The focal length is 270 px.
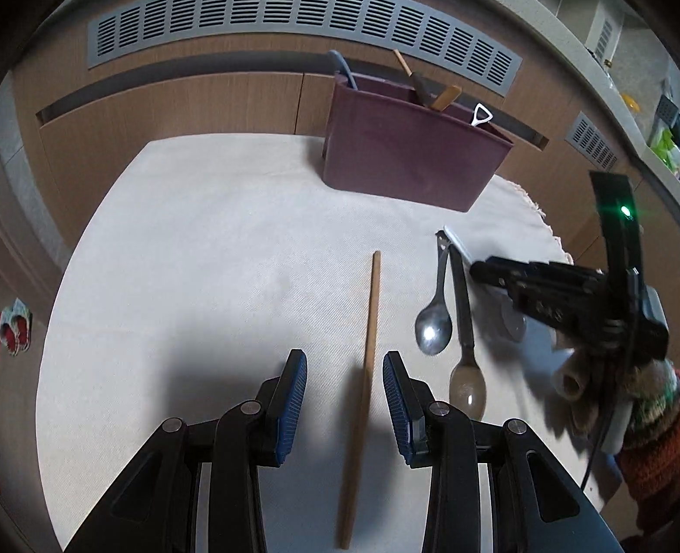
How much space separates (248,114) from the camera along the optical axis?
284 mm

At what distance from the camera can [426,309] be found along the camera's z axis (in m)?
0.190

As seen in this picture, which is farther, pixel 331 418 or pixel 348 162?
pixel 348 162

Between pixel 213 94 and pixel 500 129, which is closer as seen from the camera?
pixel 213 94

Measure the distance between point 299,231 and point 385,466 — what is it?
0.586 feet

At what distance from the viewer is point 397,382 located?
3.64 inches

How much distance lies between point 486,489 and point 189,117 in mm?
476

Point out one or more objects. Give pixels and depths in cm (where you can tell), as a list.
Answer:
- wooden chopstick [366,376]: 15.2 cm
- dark-handled spoon [464,341]: 18.0 cm
- grey vent grille [298,24]
- purple utensil holder [407,153]: 22.4 cm
- metal spoon [436,315]: 18.8 cm
- white cloth [211,276]: 17.0 cm

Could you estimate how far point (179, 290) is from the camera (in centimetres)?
15.8

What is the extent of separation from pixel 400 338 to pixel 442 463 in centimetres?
12.2

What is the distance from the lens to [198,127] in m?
0.278

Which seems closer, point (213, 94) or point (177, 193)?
point (177, 193)

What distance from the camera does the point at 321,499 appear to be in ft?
0.341

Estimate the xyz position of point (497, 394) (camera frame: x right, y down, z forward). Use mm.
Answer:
(116, 86, 159)

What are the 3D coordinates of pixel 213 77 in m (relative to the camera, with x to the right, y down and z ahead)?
(-0.153, -0.244, 0.230)

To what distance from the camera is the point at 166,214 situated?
194mm

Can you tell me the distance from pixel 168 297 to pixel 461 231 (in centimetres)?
27.5

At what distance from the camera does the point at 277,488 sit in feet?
0.340
